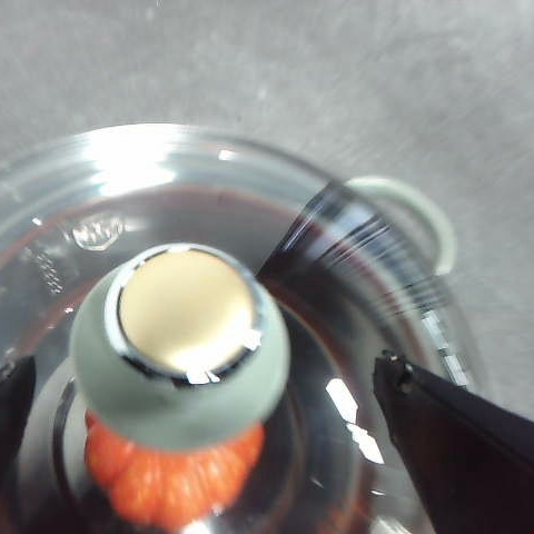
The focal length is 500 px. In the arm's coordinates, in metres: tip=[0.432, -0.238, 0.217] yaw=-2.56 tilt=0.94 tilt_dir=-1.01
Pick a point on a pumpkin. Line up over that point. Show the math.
Pumpkin: pixel (172, 485)
Going straight down, the gripper lands at: (205, 394)
Gap right in the picture: about -0.011 m
Gap up in the picture: about -0.011 m
Picture right, in the arm's axes = (cos(yaw), sin(yaw)) = (cos(-2.56), sin(-2.56)) = (-0.836, -0.549)
Picture up, in the arm's axes = (-sin(yaw), cos(yaw)) = (0.549, -0.836)
Move = gap right * picture right + gap up * picture up = -0.011 * (-0.836, -0.549) + (-0.011) * (0.549, -0.836) = (0.003, 0.015) m
Goal = tip + move = (0.432, -0.238) + (0.003, 0.015) = (0.435, -0.223) m
Distance to move = sqrt(0.003^2 + 0.015^2) = 0.015 m
Lined up to begin with (within 0.02 m)? 0.015 < 0.02, so yes
